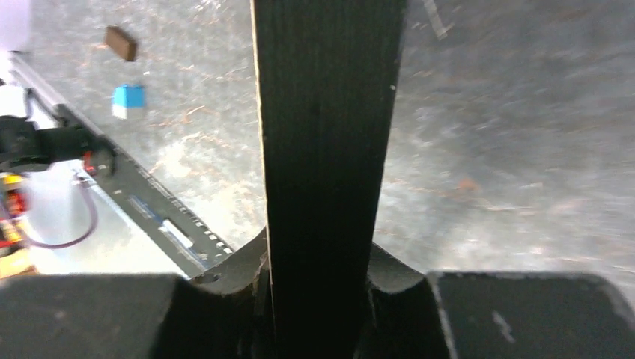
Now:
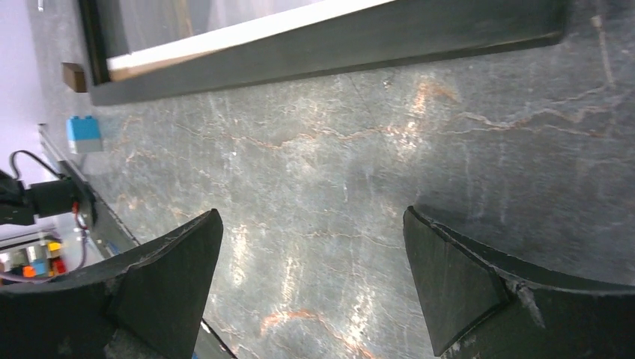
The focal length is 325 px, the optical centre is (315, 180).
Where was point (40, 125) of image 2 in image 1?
[12, 52]
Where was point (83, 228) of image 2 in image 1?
[87, 174]
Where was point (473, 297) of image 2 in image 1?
on the gripper
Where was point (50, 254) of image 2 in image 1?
[8, 187]
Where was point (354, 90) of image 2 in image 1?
[425, 168]
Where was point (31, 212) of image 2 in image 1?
[49, 158]
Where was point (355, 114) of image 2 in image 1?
[422, 179]
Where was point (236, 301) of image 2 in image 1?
hidden
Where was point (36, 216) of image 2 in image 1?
[50, 161]
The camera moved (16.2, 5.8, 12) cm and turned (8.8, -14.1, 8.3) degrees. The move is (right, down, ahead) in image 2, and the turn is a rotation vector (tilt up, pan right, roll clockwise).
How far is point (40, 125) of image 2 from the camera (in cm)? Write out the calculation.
Match in image 1: (12, 52)
Lens distortion: small
With the camera's turn undone = (12, 52) rotated by (-8.8, 14.1, -8.3) degrees = (134, 153)
Parallax in x = 134 − 40 = 94 px
Pixels from centre = 134 − 315 = -181 px
Depth = (focal length × move right − pixels from centre × move ahead) ÷ parallax = (325 × 16.2 − (-181) × 12) ÷ 94 = (5265 − (-2172)) ÷ 94 = 7437 ÷ 94 = 79.1 cm
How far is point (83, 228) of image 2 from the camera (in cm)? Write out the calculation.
Match in image 1: (87, 174)
Lens distortion: small
With the camera's turn undone = (87, 174) rotated by (-8.8, 14.1, -8.3) degrees = (193, 246)
Parallax in x = 193 − 83 = 110 px
Pixels from centre = 193 − 315 = -122 px
Depth = (focal length × move right − pixels from centre × move ahead) ÷ parallax = (325 × 16.2 − (-122) × 12) ÷ 110 = (5265 − (-1464)) ÷ 110 = 6729 ÷ 110 = 61.2 cm
